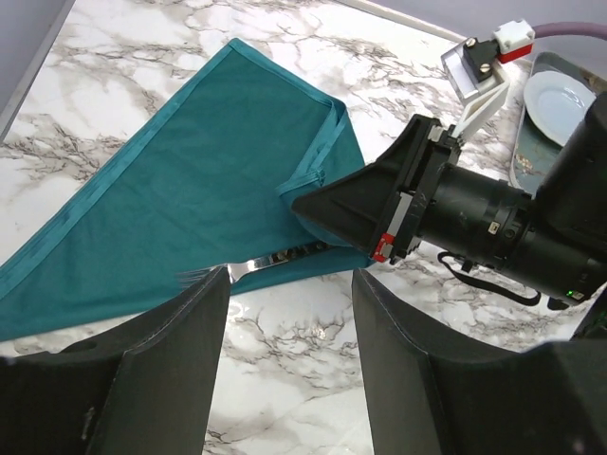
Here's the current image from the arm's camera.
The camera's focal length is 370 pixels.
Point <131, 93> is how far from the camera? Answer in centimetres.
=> 44.0 cm.
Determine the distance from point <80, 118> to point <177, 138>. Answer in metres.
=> 0.109 m.
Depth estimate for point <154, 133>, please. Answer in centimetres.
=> 42.8 cm.
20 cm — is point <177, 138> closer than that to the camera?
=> No.
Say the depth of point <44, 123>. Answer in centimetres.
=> 40.4 cm.
